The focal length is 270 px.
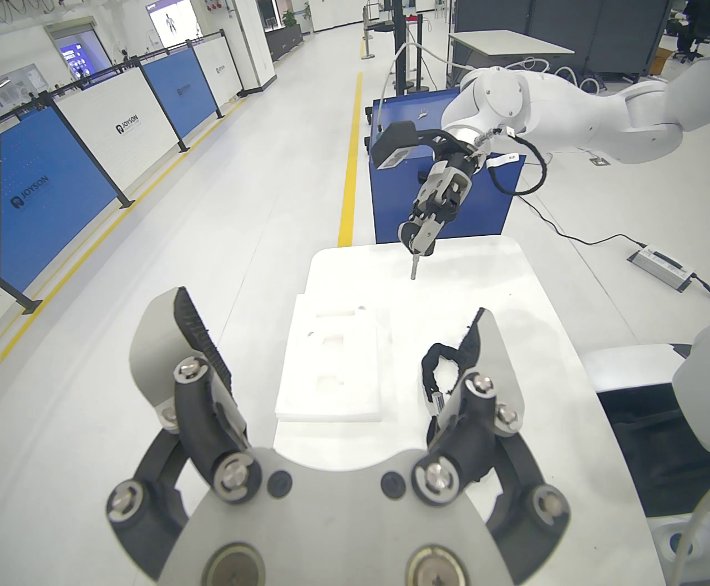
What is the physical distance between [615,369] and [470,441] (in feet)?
3.25

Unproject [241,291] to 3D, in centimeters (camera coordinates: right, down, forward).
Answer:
(-62.0, -4.3, 166.9)

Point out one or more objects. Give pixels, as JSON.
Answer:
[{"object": "key", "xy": [413, 271]}]

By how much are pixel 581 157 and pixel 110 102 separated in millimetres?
4522

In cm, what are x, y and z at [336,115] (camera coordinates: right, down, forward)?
(-4.8, -246.0, 350.2)

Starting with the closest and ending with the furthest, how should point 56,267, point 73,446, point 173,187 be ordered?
point 73,446 < point 56,267 < point 173,187

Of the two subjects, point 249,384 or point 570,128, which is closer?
point 570,128

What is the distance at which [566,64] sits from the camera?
2.82 meters

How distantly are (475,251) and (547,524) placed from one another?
2.544ft

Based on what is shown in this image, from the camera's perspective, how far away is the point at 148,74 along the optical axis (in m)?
3.05

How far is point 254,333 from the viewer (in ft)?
4.71

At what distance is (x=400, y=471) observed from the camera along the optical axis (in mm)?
61

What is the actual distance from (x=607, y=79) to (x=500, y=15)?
6.091ft

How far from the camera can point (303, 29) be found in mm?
6204

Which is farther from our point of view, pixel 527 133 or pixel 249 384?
pixel 249 384

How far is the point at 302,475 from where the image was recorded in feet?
0.20

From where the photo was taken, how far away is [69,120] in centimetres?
220.8

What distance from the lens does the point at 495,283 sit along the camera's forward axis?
65.7 centimetres
